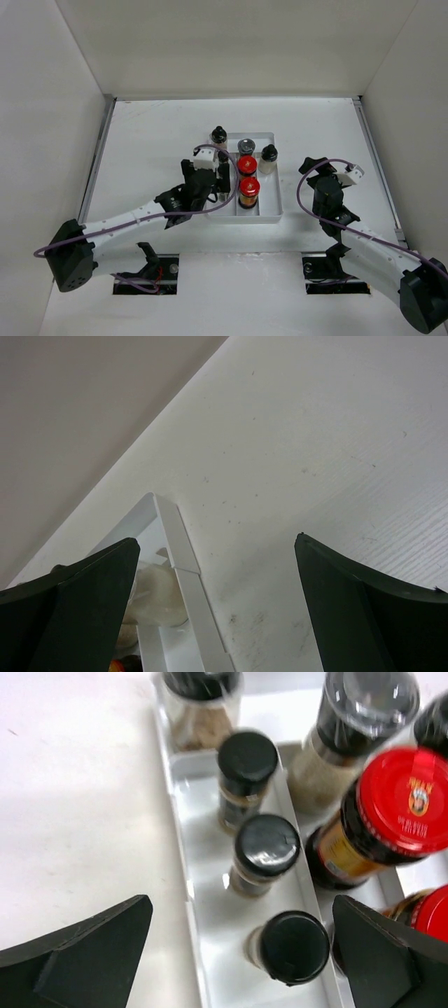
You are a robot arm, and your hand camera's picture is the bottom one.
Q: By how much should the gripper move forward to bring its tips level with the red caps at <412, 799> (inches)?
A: 2.3 in
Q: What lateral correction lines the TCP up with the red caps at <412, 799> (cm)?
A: 9.5 cm right
